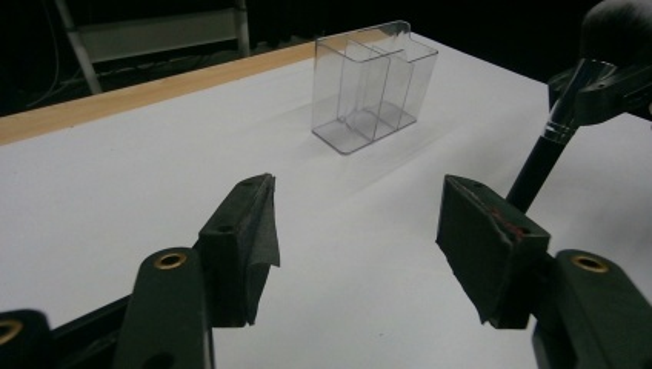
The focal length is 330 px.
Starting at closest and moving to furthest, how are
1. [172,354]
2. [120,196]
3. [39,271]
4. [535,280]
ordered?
[172,354] < [535,280] < [39,271] < [120,196]

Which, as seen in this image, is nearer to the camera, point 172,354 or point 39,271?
point 172,354

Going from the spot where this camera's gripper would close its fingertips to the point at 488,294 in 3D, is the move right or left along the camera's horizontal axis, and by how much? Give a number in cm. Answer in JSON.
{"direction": "right", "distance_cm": 2.8}

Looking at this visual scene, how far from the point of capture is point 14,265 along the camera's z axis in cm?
22.9

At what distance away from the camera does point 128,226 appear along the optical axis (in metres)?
0.31

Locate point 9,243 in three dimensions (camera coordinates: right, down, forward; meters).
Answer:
(-0.229, 0.043, 0.240)

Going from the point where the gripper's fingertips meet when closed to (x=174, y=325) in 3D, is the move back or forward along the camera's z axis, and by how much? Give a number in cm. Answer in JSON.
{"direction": "back", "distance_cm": 6.2}

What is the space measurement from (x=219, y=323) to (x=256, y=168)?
333 mm

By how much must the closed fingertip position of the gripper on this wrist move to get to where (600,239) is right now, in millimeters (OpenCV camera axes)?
(293, 52, 251)

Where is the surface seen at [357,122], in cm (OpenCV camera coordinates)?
(4.3, -8.6, 45.7)

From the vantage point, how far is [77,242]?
27.0 centimetres

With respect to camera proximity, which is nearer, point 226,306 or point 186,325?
point 186,325

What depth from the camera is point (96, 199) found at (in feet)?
1.05

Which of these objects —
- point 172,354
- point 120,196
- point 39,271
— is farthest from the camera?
point 120,196

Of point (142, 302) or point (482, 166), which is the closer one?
point (142, 302)

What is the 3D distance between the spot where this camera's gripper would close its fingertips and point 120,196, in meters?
0.32

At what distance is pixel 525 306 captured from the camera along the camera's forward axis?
2.87 inches

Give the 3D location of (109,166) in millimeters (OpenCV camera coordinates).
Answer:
(-238, -20, 365)

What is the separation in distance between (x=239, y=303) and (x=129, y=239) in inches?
10.95

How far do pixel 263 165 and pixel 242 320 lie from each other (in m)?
0.34

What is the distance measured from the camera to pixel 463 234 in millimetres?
88

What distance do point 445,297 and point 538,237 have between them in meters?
0.26

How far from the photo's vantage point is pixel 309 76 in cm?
59.5

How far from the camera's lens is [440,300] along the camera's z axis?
0.30 meters

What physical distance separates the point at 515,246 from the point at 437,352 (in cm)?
23.8

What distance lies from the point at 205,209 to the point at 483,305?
1.023 feet

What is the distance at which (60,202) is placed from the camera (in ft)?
0.97
